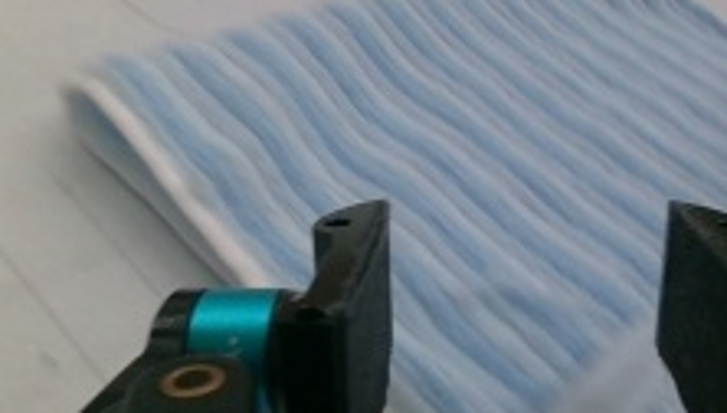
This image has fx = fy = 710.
Which is nearer to us in this shot, point 374,155 or point 725,365?

point 725,365

what depth is point 420,21 at
Give it in cm.

26.9

Check whether the distance from the camera to point 211,4 exceeds 57 cm.

nope

which of point 483,303 and point 352,31 does the camera see from farther away

point 352,31

Distance from camera to point 594,375: does it exceed 30 cm?

nope

Find the real distance, not the image one, between point 594,375 and point 211,4. Give it in cm.

17.8

For the log: distance between point 725,365 and point 352,31 (cm)?

19.7

